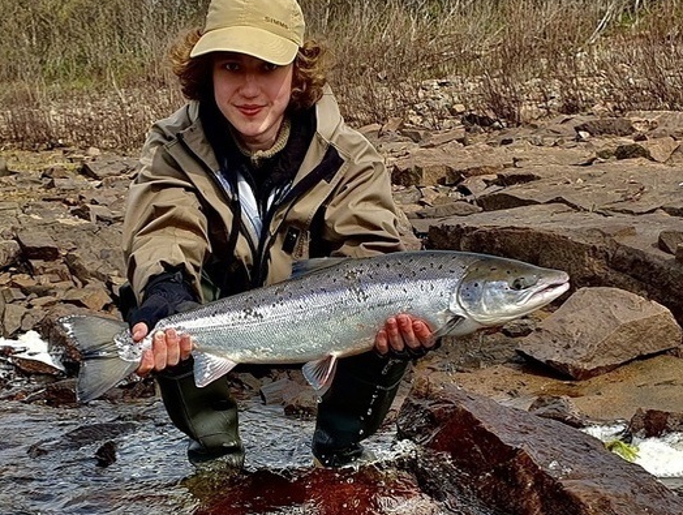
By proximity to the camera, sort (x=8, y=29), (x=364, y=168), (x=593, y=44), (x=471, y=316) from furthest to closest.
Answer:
(x=8, y=29)
(x=593, y=44)
(x=364, y=168)
(x=471, y=316)

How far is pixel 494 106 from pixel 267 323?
14111 mm

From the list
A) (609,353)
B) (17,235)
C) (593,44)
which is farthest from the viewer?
(593,44)

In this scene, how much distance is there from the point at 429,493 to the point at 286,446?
1137mm

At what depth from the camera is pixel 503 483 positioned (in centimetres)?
400

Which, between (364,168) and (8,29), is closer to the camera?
(364,168)

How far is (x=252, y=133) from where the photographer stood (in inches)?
165

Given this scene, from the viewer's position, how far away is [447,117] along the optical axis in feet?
60.0

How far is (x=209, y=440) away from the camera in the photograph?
452 centimetres

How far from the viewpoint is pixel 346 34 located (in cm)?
2461

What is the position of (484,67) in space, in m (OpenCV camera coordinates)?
(2.99, -3.99, 20.19)

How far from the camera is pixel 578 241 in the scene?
6879 mm

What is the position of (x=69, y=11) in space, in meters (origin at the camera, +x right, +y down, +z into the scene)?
(-10.92, -9.90, 38.21)

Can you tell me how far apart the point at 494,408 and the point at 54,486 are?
6.98ft

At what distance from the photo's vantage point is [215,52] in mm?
4081

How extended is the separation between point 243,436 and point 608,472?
6.95ft

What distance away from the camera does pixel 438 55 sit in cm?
2277

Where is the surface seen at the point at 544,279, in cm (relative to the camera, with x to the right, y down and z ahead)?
(77, 8, 367)

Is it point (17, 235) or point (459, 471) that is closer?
point (459, 471)

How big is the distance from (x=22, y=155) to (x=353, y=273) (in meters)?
16.8

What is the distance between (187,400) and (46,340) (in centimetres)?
335

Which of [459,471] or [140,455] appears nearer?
[459,471]

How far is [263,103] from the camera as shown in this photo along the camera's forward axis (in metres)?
4.12
